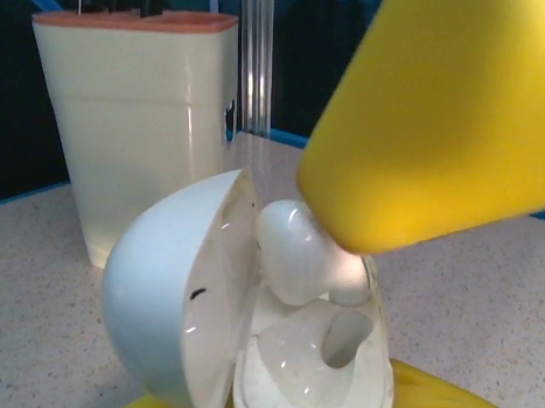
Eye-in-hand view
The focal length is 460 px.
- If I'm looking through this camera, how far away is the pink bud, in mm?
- I can't find the pink bud in this picture.
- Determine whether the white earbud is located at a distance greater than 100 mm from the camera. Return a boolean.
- False
